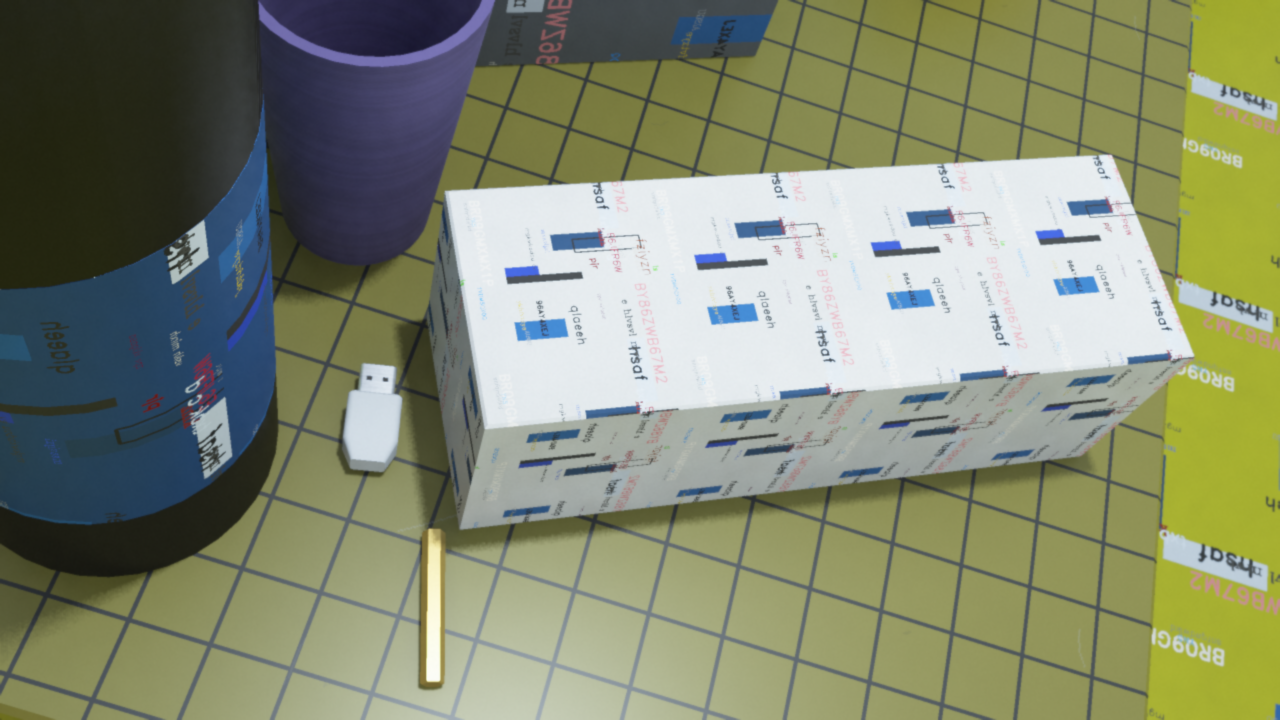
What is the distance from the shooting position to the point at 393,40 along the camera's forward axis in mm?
424

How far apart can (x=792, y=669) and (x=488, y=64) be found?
22.8 centimetres

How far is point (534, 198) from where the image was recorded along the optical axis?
386mm

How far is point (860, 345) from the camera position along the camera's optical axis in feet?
1.263

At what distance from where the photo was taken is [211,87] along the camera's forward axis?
9.47 inches

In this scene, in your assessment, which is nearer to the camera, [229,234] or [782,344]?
[229,234]

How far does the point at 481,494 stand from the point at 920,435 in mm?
130

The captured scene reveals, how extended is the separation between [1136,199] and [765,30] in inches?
5.94

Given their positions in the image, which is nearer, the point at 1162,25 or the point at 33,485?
the point at 33,485

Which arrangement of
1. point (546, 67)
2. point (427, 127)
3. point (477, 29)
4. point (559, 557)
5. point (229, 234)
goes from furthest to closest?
point (546, 67) > point (559, 557) > point (427, 127) > point (477, 29) > point (229, 234)

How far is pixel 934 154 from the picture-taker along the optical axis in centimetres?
51.5

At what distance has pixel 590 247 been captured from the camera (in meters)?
0.382

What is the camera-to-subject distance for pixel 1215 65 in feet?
5.166

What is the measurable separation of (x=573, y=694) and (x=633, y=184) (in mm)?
143

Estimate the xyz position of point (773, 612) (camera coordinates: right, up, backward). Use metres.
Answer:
(0.039, -0.075, -0.421)

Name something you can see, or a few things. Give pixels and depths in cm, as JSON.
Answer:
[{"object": "plug", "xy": [372, 419], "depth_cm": 41.1}]

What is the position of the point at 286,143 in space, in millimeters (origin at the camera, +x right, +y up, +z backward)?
(-97, 60, -393)

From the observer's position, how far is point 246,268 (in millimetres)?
302
